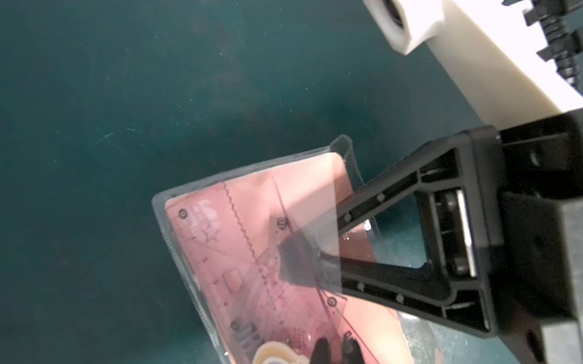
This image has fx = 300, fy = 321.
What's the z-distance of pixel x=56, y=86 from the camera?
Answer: approximately 15.6 centimetres
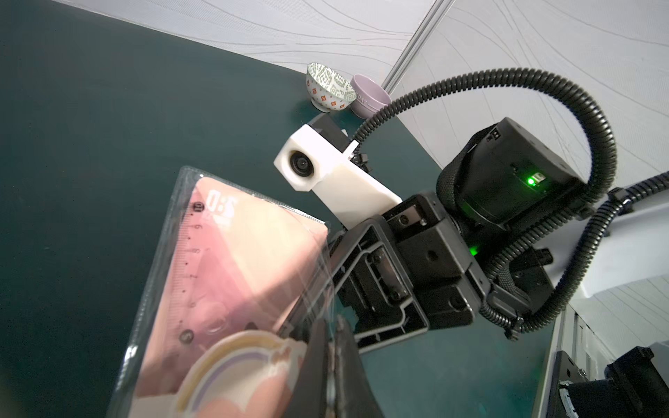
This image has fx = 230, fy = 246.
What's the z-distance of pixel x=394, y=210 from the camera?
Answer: approximately 15.0 centimetres
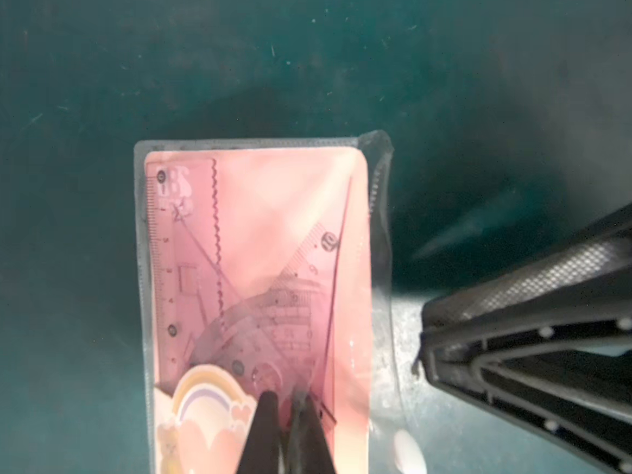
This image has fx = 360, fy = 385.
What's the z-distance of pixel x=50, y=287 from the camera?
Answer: approximately 12.2 centimetres
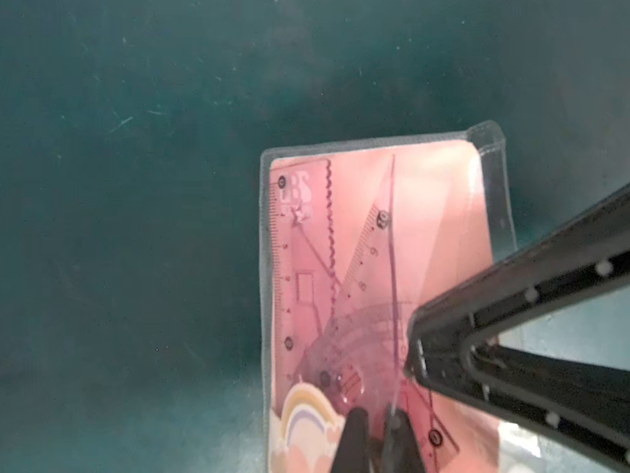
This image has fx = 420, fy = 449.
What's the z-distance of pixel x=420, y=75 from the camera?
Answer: approximately 15.6 centimetres
